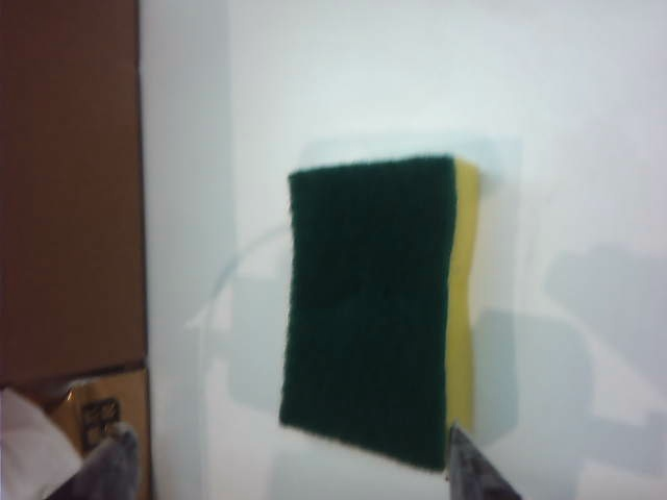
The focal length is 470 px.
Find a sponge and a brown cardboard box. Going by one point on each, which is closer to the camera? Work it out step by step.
Sponge: pixel (373, 224), depth: about 17.7 cm
Brown cardboard box: pixel (126, 390), depth: about 27.4 cm
Comparison: 17.7 < 27.4
Closer: sponge
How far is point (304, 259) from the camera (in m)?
0.194
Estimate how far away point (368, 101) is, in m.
0.214
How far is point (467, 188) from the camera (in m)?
0.170
